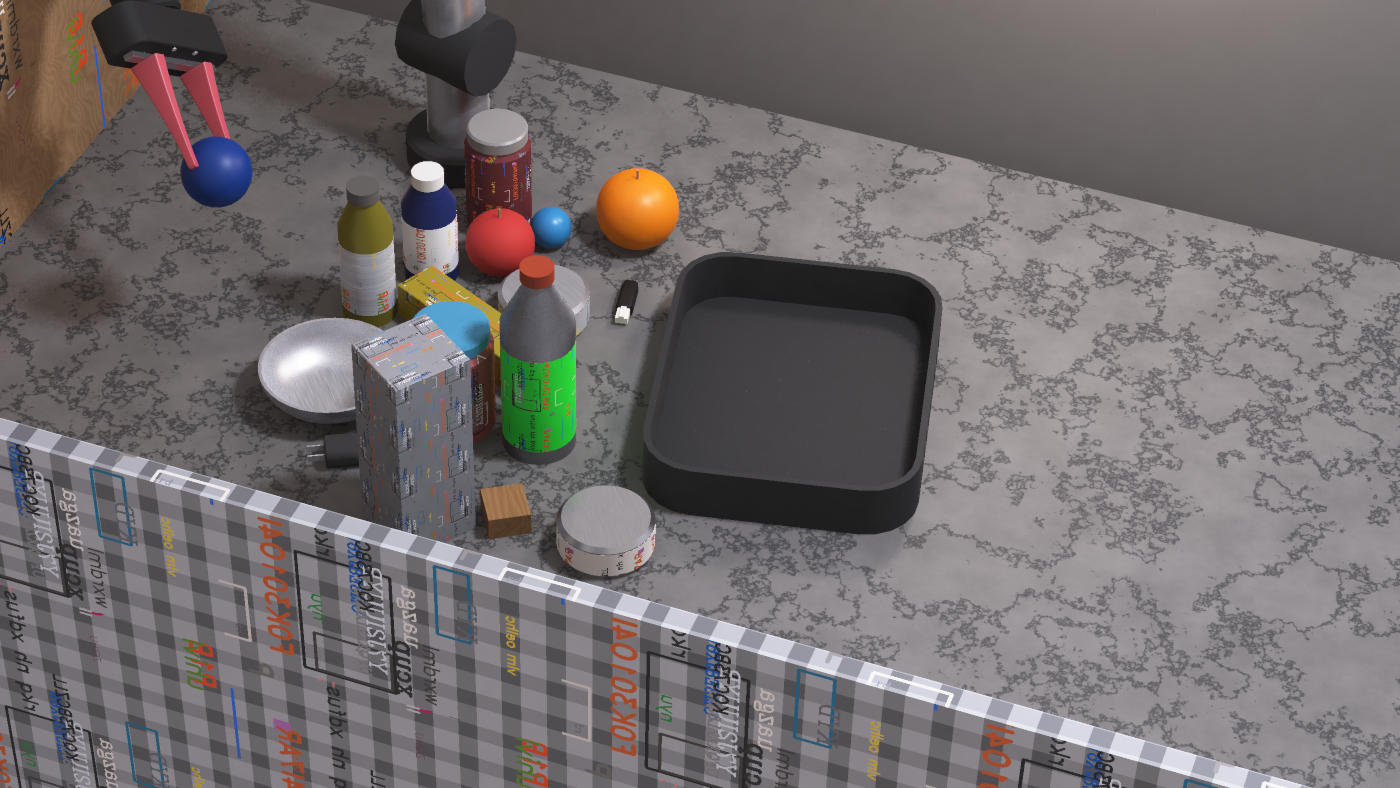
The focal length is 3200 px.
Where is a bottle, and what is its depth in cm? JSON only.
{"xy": [538, 368], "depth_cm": 276.3}
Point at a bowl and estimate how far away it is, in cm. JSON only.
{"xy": [314, 369], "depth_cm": 292.0}
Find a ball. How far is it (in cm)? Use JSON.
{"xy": [551, 227], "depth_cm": 303.8}
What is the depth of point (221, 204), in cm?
282.9
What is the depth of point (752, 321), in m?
2.987
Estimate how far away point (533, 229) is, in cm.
304.6
